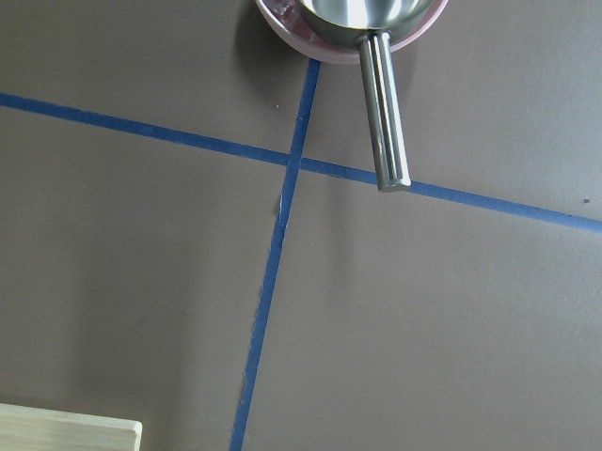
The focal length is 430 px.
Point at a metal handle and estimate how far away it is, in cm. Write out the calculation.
Pixel: (388, 146)
Endpoints: (372, 34), (395, 189)
Apparent size = √((395 - 372)² + (189 - 34)²) = 157 px
True size ≈ 9.5 cm
Distance from the camera = focal length × true size / apparent size = 430 × 9.5 / 157 = 26.0 cm
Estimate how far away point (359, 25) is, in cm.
27.3
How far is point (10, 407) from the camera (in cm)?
33.2
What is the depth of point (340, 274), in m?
0.359
